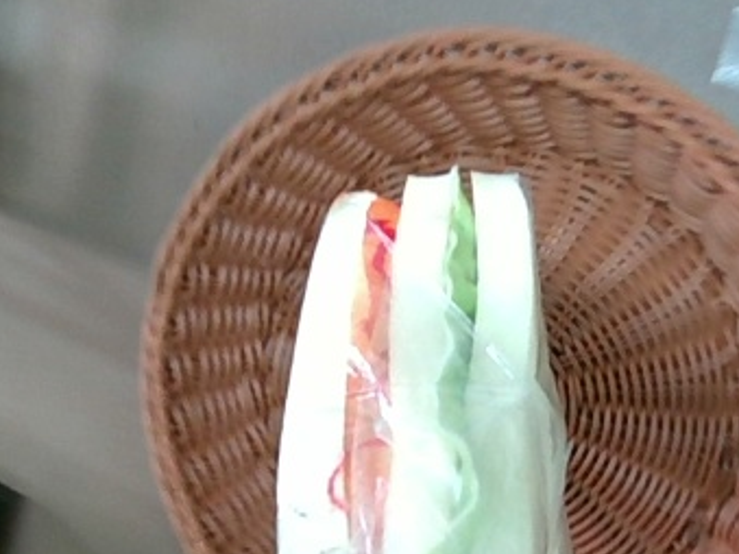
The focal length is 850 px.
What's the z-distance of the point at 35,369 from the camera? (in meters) Approx. 0.481 m
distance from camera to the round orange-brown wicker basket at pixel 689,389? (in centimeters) Approx. 33.8 cm
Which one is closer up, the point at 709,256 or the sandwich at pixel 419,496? The sandwich at pixel 419,496
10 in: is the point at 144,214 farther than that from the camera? Yep
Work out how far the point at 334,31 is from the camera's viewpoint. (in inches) Approx. 15.7 in
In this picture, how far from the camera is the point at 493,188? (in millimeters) Approx. 177 mm
